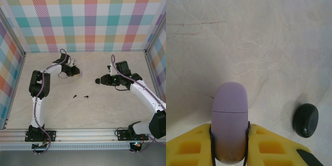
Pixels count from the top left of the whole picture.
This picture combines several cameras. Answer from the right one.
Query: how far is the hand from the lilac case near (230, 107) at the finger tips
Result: The gap from the gripper tips to the lilac case near (230, 107) is around 2.5 cm.
